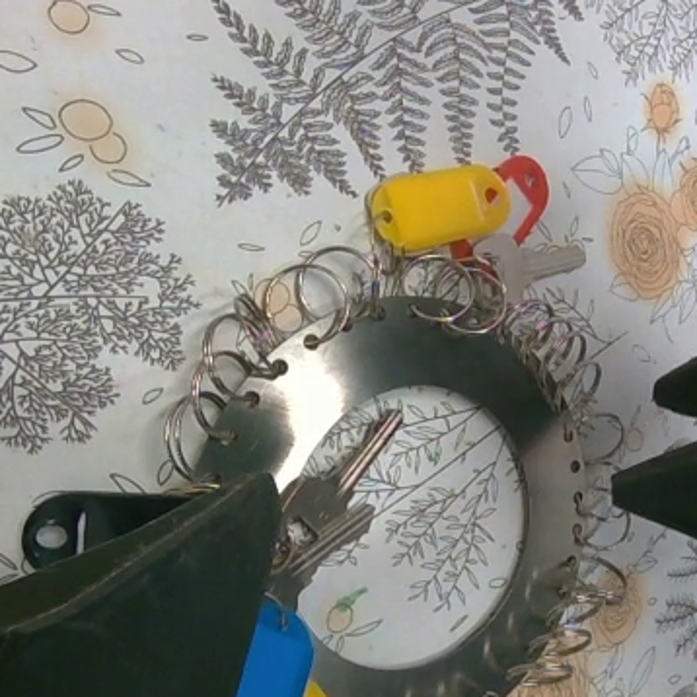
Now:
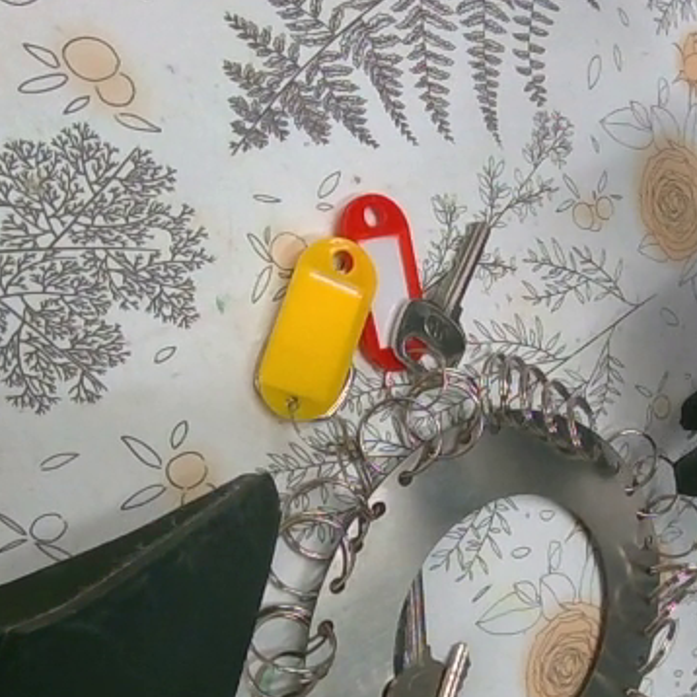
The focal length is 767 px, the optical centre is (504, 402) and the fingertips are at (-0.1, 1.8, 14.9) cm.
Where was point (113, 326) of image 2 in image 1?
[104, 369]
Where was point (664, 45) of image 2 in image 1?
[633, 96]
